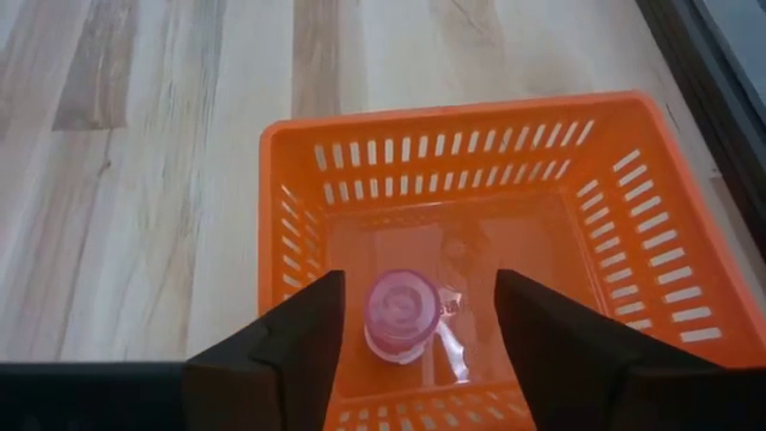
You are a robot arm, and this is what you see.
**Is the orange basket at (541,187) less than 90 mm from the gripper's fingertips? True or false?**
False.

